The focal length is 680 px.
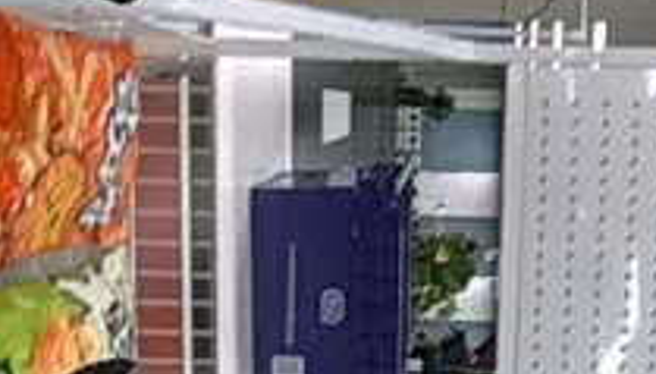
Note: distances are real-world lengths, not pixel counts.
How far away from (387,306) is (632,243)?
36.27 inches

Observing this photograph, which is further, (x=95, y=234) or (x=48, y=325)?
(x=95, y=234)

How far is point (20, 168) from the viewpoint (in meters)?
0.386

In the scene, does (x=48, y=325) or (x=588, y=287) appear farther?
(x=588, y=287)

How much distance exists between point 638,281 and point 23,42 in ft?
1.608

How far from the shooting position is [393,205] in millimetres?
1413

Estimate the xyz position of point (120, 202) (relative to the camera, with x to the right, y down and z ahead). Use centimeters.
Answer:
(-15.5, 1.2, 54.0)

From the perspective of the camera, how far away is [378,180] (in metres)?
1.435

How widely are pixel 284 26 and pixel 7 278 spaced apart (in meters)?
0.236

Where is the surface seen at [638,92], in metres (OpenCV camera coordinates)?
(0.255, -0.077, 0.530)

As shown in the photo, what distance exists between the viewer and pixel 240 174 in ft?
4.673

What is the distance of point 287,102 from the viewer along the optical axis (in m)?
1.746

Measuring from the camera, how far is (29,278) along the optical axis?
0.474 m

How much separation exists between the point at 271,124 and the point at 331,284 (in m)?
0.407

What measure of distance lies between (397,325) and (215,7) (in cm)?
118.6

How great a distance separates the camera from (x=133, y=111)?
1.694ft

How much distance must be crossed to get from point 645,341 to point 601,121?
0.653 feet

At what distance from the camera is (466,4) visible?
93.16 inches

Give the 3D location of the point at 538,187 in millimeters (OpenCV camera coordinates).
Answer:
(178, 0, 555)

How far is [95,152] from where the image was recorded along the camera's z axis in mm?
463
